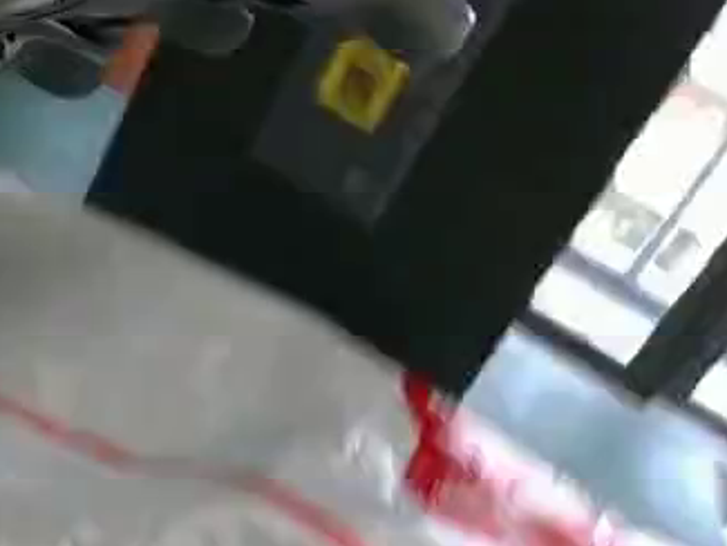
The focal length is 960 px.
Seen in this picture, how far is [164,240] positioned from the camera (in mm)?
293

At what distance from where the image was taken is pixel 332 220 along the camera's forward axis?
27.8cm

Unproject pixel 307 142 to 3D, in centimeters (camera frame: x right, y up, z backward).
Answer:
(-1.7, 3.8, -27.7)

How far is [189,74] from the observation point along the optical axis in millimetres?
285

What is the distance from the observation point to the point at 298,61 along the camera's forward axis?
275 mm

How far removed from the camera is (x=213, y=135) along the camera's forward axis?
0.934ft

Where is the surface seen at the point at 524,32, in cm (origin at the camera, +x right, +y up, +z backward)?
(4.1, 6.3, -25.8)

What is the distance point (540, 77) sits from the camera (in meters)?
0.259

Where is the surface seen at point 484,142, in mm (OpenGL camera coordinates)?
(31, 35, -264)

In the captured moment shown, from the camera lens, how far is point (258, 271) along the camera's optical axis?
0.937 feet

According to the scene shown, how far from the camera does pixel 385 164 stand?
0.892 feet

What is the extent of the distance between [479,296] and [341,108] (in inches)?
2.56

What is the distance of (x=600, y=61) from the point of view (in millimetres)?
255

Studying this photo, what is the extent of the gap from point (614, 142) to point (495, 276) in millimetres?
46

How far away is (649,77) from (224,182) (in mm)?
120
